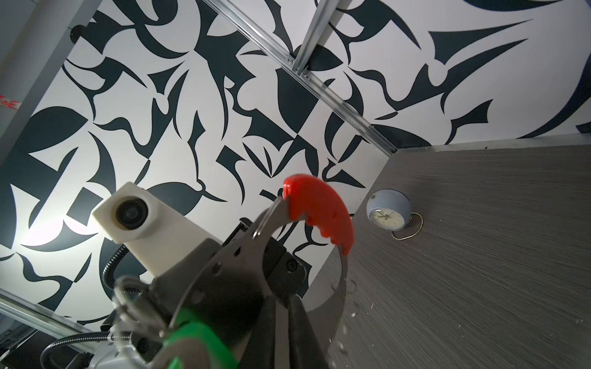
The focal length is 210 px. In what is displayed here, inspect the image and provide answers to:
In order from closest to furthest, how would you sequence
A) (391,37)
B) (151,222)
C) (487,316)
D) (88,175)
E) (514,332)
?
(151,222) → (514,332) → (487,316) → (391,37) → (88,175)

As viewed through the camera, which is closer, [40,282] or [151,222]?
[151,222]

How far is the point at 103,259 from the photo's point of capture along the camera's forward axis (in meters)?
0.642

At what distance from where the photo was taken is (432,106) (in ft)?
1.510

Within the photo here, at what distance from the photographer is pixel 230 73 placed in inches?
25.31

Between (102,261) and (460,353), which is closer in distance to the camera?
(460,353)

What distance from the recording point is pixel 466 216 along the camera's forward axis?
0.370m

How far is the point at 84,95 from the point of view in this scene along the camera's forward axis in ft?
1.935

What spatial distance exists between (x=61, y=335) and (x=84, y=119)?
24.27 inches

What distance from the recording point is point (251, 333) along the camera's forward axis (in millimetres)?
71

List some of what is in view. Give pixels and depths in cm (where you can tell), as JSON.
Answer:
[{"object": "pale blue globe clock", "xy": [387, 214], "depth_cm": 44.3}, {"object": "bright green key tag", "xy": [194, 334]}]

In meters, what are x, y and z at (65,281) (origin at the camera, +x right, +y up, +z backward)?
(-0.665, -0.272, -0.634)

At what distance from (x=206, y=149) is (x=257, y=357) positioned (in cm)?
65.7

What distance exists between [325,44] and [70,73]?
70.3 centimetres

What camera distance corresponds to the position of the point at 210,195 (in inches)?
26.41

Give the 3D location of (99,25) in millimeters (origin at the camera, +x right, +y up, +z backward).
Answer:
(-511, 427, -580)

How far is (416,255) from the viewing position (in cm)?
41.2

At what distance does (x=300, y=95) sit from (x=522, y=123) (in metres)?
0.515
